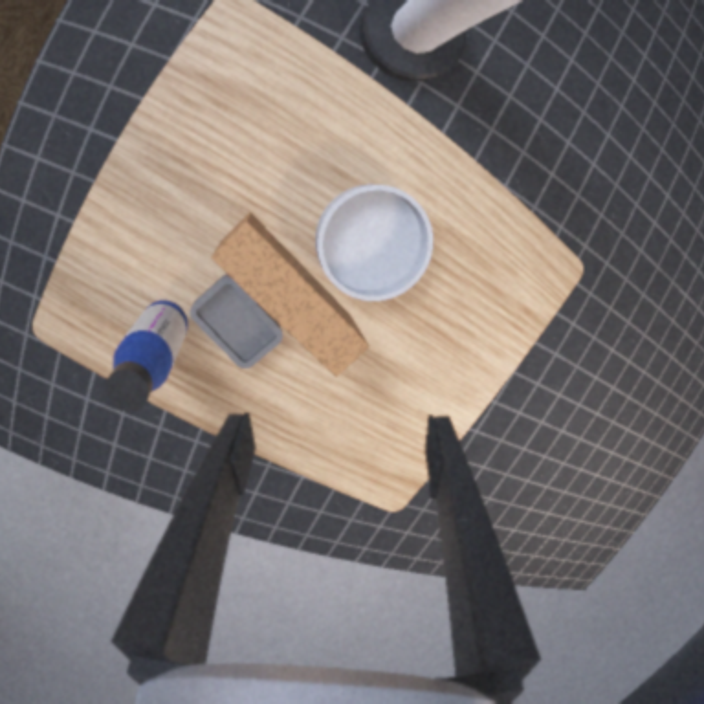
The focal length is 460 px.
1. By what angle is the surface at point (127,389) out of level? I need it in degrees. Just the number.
0
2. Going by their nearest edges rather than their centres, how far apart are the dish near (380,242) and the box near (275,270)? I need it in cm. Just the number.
0.9
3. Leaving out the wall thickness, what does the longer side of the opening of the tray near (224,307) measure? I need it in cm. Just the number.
6.6
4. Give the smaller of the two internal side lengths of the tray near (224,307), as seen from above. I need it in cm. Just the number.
4.0
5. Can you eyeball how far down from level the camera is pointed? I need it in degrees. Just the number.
65
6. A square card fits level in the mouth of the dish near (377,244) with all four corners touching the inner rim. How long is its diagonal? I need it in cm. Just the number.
9.0
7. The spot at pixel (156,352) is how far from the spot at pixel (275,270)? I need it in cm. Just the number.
10.0
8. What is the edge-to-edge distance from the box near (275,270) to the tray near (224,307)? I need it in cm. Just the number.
1.3
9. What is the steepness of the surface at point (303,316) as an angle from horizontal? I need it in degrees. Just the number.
0
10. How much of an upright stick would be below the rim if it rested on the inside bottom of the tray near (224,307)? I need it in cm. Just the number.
0.8
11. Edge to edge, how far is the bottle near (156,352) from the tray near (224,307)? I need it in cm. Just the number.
0.6
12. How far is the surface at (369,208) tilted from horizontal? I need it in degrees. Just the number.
0
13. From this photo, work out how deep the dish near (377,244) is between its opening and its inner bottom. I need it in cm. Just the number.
2.1
